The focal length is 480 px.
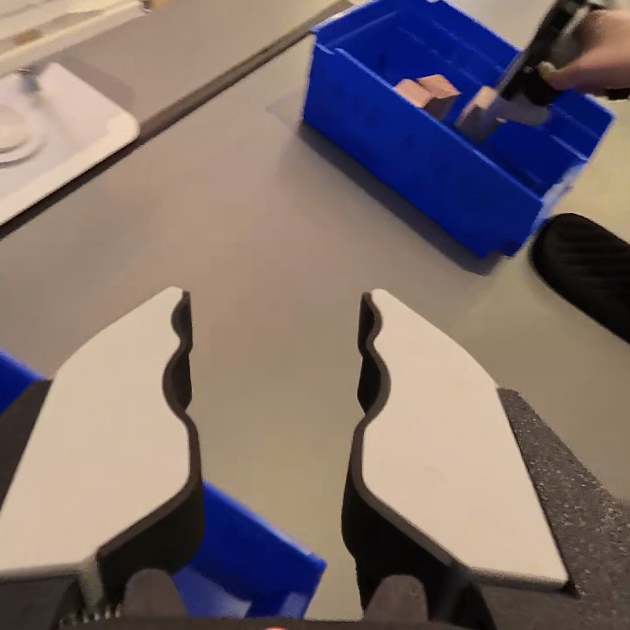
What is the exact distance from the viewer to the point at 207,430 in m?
0.356

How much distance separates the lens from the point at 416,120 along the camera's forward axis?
472 millimetres

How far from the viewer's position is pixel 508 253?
503 mm

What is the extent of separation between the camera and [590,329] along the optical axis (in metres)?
0.527

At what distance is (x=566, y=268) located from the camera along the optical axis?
0.537 m

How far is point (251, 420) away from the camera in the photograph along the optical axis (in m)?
0.370

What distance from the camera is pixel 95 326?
371 millimetres

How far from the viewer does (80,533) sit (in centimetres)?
6.2

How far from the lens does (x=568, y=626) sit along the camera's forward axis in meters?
0.058
